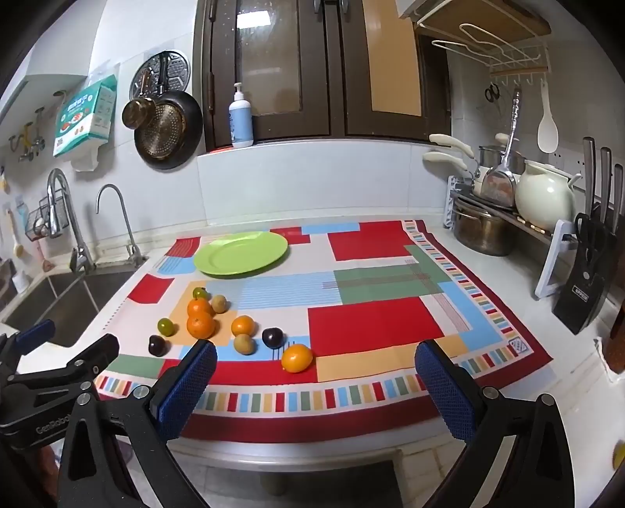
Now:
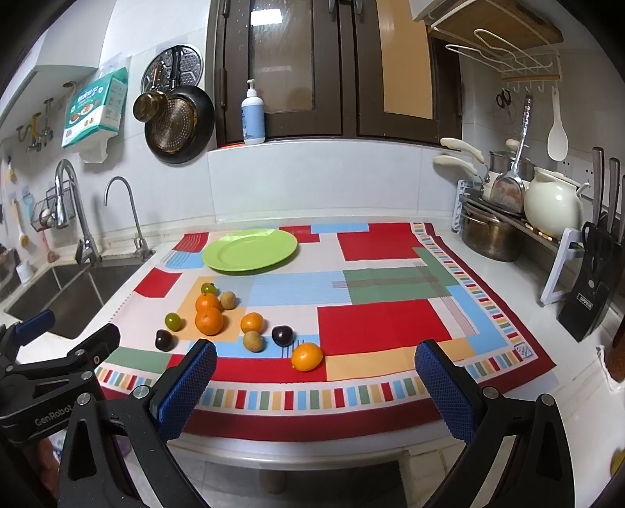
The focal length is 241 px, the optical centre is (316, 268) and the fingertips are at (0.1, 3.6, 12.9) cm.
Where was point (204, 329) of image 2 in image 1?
[196, 333]
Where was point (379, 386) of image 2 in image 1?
[370, 386]
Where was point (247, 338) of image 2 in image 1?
[238, 342]
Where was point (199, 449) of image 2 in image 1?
[195, 453]
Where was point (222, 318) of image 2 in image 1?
[213, 322]
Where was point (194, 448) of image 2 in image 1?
[191, 452]
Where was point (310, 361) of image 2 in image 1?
[300, 363]
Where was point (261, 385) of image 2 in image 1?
[252, 387]
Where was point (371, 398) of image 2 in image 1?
[362, 398]
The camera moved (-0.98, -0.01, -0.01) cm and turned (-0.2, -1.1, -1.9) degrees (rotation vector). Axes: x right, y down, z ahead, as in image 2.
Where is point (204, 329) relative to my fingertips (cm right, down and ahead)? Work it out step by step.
Same point in image 1: (196, 333)
Lens distortion: too large to triangulate
Estimated depth ≈ 29.6 cm
Right of the camera ≈ -15.2 cm
Down from the camera ≈ 8.2 cm
Offset = (right, down, depth) - fingertips = (-15.2, 8.2, 29.6) - (0.1, 3.6, 12.9) = (-15.3, 4.6, 16.7) cm
Between the fingers? no
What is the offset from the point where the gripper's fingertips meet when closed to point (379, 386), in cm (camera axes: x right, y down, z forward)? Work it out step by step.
Same point in image 1: (370, 386)
Lens distortion: too large to triangulate
Estimated depth ≈ 23.7 cm
Right of the camera ≈ 7.0 cm
Down from the camera ≈ 13.0 cm
Offset = (right, down, depth) - fingertips = (7.0, 13.0, 23.7) - (0.1, 3.6, 12.9) = (6.9, 9.4, 10.8) cm
Between the fingers? no
